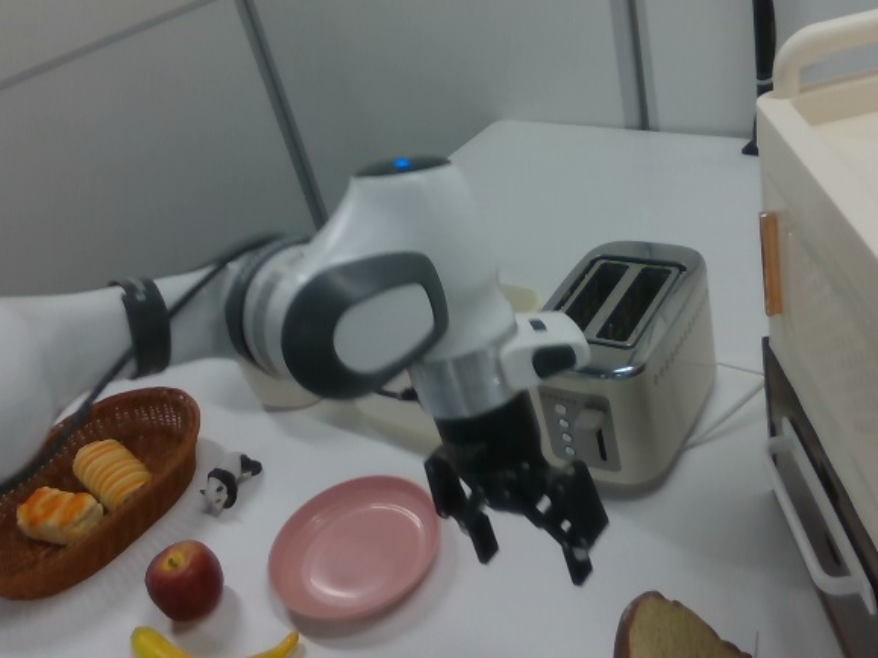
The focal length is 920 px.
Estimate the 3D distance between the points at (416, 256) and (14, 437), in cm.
25.3
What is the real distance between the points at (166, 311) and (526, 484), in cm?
28.8
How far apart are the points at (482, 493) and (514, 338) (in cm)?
13.8
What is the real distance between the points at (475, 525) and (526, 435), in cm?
12.5
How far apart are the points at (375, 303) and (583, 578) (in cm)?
29.8
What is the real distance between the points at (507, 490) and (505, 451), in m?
0.04
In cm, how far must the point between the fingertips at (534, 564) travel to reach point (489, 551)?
4.4
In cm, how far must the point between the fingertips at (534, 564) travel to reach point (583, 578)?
4.9
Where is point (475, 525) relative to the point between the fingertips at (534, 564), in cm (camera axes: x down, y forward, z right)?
-2.9, 1.2, -4.8
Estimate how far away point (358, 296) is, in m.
0.56
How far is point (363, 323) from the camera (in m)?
0.56
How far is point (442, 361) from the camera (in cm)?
63.3
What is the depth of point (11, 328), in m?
0.48
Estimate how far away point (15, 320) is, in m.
0.49
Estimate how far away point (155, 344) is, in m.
0.62
